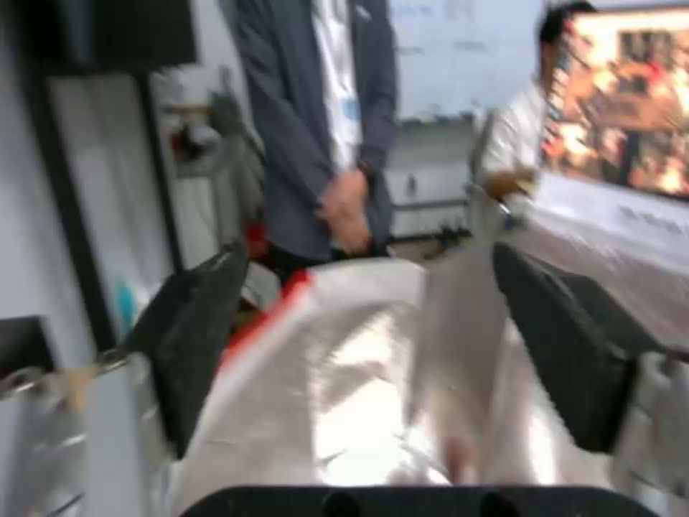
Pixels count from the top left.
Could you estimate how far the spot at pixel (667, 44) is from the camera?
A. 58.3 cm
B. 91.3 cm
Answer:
B
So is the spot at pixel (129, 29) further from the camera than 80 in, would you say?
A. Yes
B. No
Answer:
B
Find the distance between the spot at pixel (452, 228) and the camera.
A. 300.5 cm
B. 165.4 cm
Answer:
A
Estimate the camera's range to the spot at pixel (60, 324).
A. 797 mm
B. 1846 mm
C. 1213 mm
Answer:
A
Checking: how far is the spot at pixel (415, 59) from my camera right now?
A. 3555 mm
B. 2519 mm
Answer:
B
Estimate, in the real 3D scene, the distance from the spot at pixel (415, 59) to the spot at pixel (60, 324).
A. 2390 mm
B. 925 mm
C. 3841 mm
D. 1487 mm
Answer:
A
